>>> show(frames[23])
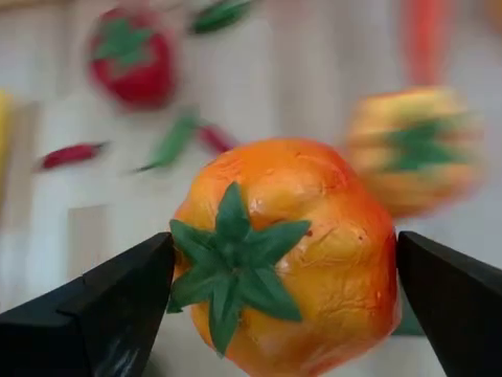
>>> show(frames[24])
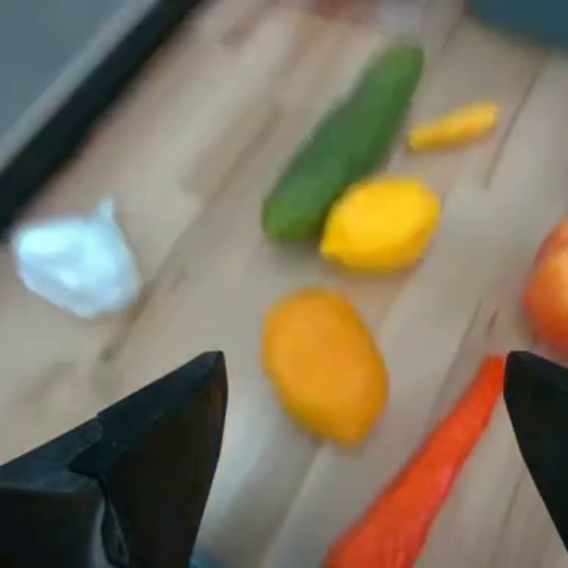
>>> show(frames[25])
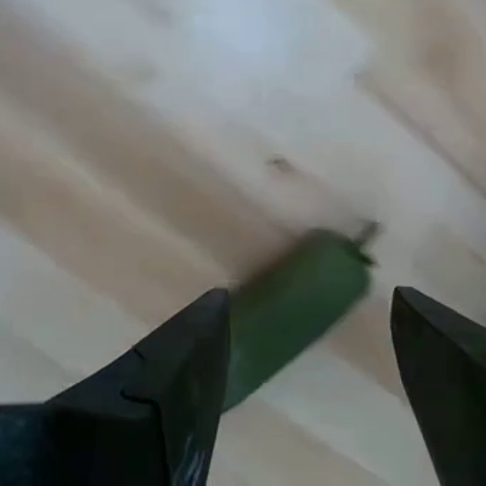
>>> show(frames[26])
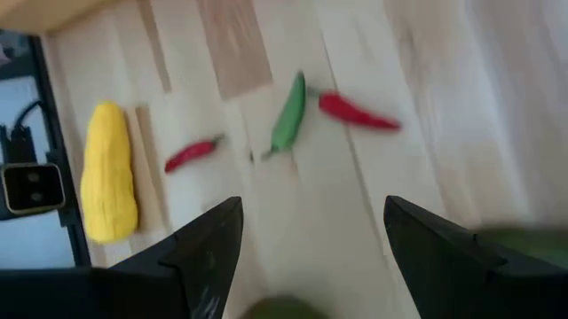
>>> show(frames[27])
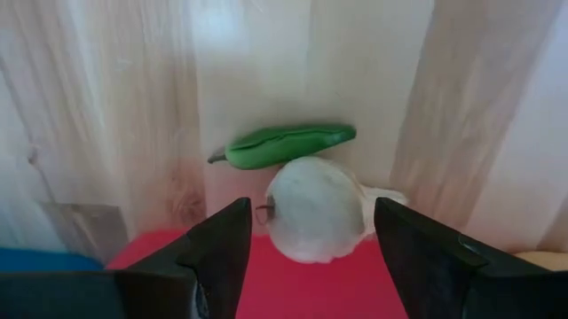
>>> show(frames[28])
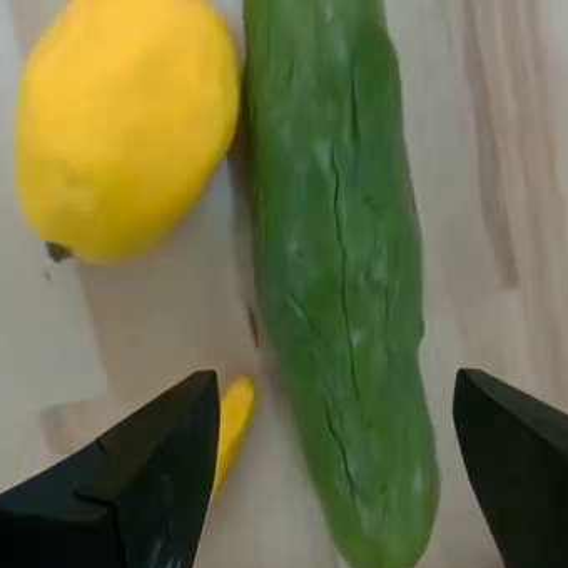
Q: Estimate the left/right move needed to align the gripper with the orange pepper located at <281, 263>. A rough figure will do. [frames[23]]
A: 3 mm to the left.
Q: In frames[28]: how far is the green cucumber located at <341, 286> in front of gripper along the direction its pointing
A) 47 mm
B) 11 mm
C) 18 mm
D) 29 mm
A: D)
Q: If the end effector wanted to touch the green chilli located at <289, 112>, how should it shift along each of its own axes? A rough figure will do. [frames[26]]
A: 10 mm to the left; 17 mm up; 104 mm forward.
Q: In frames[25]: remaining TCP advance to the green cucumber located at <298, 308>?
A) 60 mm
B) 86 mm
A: B)
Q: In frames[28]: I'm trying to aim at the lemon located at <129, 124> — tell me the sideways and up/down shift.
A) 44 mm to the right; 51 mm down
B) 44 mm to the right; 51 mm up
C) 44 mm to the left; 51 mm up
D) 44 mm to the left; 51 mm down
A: C)
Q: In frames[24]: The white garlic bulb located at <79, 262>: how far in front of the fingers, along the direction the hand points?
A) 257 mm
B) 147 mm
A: B)
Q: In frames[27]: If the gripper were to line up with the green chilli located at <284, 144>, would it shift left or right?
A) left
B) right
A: A)
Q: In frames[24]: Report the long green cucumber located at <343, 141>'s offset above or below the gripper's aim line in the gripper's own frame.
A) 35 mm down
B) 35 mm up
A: B)
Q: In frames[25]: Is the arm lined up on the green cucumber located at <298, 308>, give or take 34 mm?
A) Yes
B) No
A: B)
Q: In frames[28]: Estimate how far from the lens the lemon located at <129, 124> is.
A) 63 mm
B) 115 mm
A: B)
